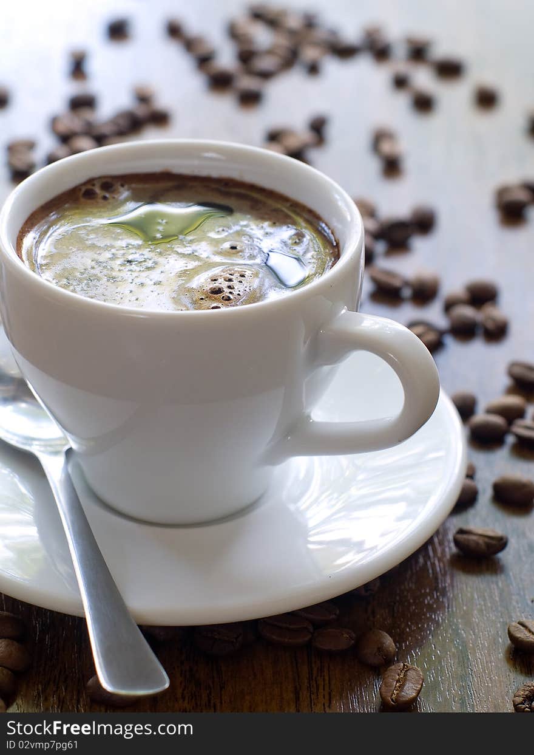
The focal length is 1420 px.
The span of the coffee bean at [479, 541] from edge to edge is 0.7 cm.
Of the cup handle at [376, 429] and the coffee bean at [479, 541], the object with the longer maximum extent is the cup handle.
From the image, the width of the cup handle at [376, 429] is estimated at 2.5 cm.
From the viewpoint of this photo, the cup handle at [376, 429] is 28.9 cm away.
